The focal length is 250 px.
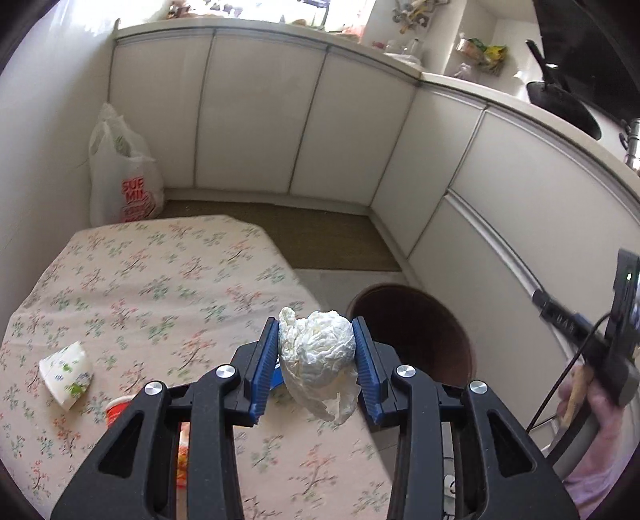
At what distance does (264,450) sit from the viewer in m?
0.222

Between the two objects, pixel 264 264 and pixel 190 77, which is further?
pixel 190 77

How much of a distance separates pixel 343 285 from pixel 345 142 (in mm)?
572

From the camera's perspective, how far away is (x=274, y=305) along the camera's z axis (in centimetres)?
38.5

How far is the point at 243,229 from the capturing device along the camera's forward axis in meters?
0.509

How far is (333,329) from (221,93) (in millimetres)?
908

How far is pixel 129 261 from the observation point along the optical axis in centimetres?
35.7

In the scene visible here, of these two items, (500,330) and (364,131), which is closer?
(500,330)

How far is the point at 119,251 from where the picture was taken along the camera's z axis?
1.199 ft

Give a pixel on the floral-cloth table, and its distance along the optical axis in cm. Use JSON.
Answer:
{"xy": [152, 288], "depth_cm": 33.6}

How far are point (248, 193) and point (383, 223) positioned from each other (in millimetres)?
610

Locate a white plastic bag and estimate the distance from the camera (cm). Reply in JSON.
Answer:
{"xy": [124, 176], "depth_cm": 59.2}

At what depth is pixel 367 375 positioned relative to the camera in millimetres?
82

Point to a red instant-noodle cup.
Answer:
(118,410)

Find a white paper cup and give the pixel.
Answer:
[66,374]

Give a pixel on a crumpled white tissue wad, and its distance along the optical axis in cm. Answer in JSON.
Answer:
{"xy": [318, 352], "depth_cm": 10.4}

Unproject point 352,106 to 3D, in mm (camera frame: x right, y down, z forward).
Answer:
(144, -614, 807)

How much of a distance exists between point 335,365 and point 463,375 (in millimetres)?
387

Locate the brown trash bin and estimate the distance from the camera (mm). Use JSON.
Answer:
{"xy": [416, 320], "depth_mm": 480}

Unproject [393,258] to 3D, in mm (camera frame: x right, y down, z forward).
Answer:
(340, -28, 1041)

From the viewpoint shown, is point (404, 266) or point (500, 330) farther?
point (404, 266)

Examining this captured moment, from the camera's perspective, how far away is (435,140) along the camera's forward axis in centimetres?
72.8

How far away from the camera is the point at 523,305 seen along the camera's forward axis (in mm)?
435
